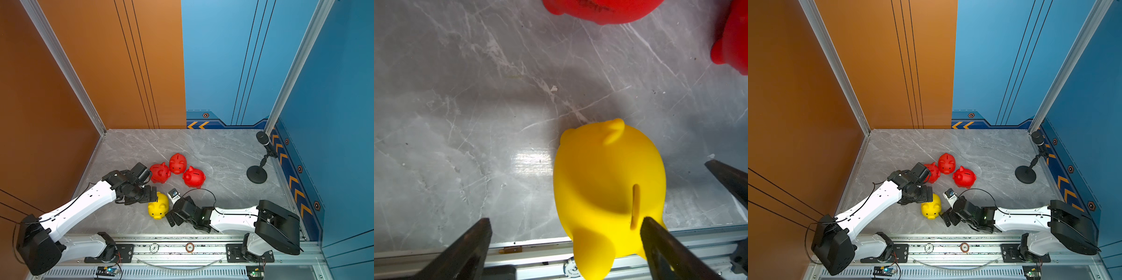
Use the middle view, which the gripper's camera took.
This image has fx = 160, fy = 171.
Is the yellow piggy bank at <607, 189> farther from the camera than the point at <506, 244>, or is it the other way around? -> the point at <506, 244>
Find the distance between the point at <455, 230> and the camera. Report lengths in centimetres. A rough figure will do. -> About 21 centimetres.
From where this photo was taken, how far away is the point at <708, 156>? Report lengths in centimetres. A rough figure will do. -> Roughly 22 centimetres.
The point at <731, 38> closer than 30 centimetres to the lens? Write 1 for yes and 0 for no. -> 1
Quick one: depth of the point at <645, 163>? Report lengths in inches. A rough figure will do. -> Roughly 4 inches.
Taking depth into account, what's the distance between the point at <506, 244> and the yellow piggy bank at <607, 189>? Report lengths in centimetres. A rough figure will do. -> Just about 20 centimetres.
